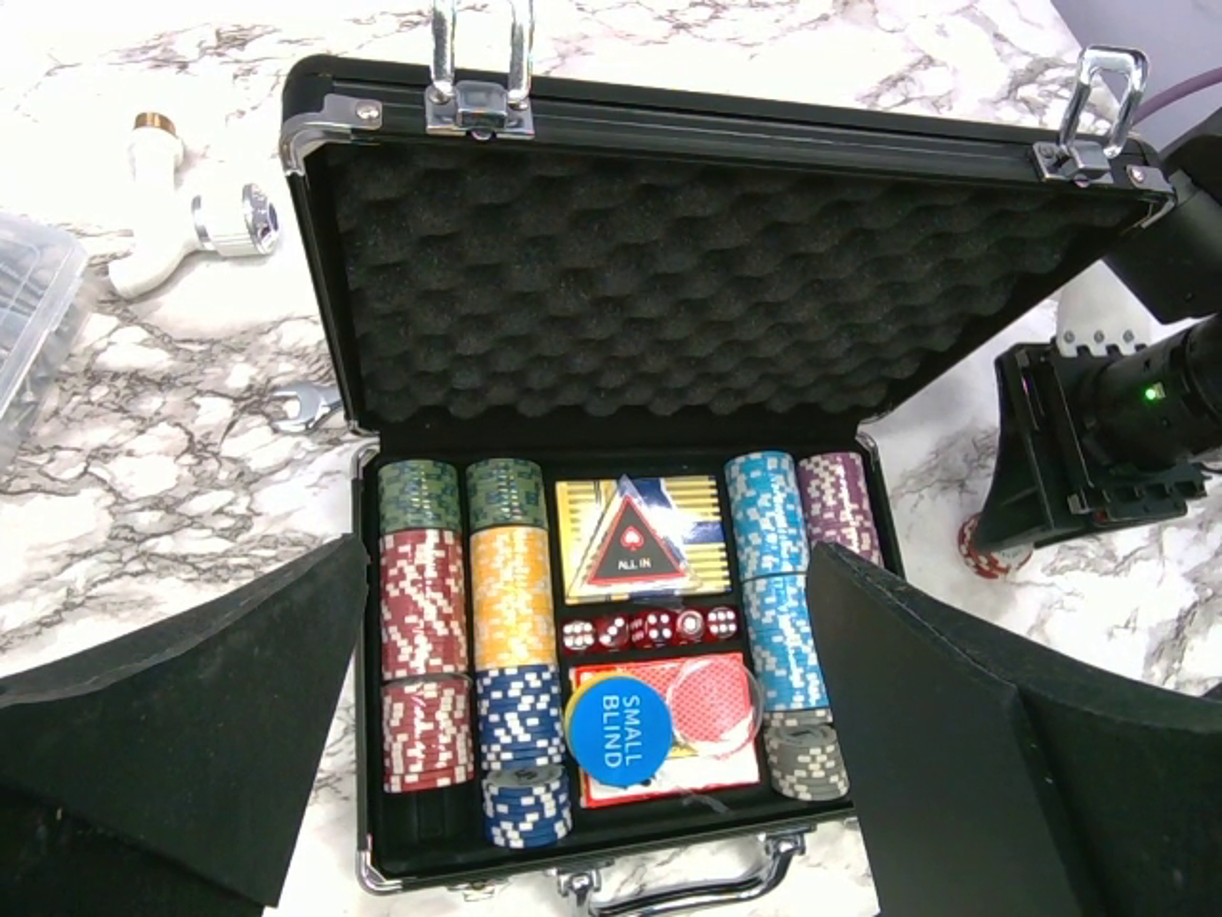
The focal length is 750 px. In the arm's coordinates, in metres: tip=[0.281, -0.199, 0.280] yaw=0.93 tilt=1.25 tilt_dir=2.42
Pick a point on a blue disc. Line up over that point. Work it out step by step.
Blue disc: pixel (621, 734)
Where the gripper would land: (490, 672)
Offset right in the picture ~ 0.063 m
Offset up in the picture ~ -0.026 m
Picture right, in the arm's axes = (cos(yaw), sin(yaw)) = (cos(0.93), sin(0.93)) = (0.598, 0.802)
Picture up, in the arm's axes = (-sin(yaw), cos(yaw)) = (-0.802, 0.598)
Move = offset right * picture right + offset up * picture up = 0.063 * (0.598, 0.802) + (-0.026) * (-0.802, 0.598) = (0.059, 0.035) m
Goal = tip + move = (0.281, -0.199) + (0.059, 0.035) = (0.340, -0.164) m
Distance to move = sqrt(0.059**2 + 0.035**2) = 0.069 m
Lined up before the move (within 0.02 m)? 0.069 >= 0.02, so no
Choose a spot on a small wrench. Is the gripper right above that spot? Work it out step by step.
Small wrench: pixel (319, 402)
Where the gripper would land: (490, 672)
Offset right in the picture ~ -0.099 m
Offset up in the picture ~ 0.146 m
Picture right, in the arm's axes = (cos(yaw), sin(yaw)) = (cos(0.93), sin(0.93)) = (0.598, 0.802)
Picture up, in the arm's axes = (-sin(yaw), cos(yaw)) = (-0.802, 0.598)
Move = offset right * picture right + offset up * picture up = -0.099 * (0.598, 0.802) + 0.146 * (-0.802, 0.598) = (-0.176, 0.008) m
Goal = tip + move = (0.281, -0.199) + (-0.176, 0.008) = (0.105, -0.191) m
Distance to move = sqrt((-0.176)**2 + 0.008**2) = 0.176 m
Lined up (within 0.02 m)? 0.176 >= 0.02, so no
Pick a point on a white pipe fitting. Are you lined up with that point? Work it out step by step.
White pipe fitting: pixel (172, 228)
Where the gripper would land: (490, 672)
Offset right in the picture ~ -0.184 m
Offset up in the picture ~ 0.230 m
Picture right, in the arm's axes = (cos(yaw), sin(yaw)) = (cos(0.93), sin(0.93)) = (0.598, 0.802)
Picture up, in the arm's axes = (-sin(yaw), cos(yaw)) = (-0.802, 0.598)
Move = offset right * picture right + offset up * picture up = -0.184 * (0.598, 0.802) + 0.230 * (-0.802, 0.598) = (-0.294, -0.010) m
Goal = tip + move = (0.281, -0.199) + (-0.294, -0.010) = (-0.013, -0.209) m
Distance to move = sqrt((-0.294)**2 + (-0.010)**2) = 0.294 m
Lined up (within 0.02 m)? 0.294 >= 0.02, so no
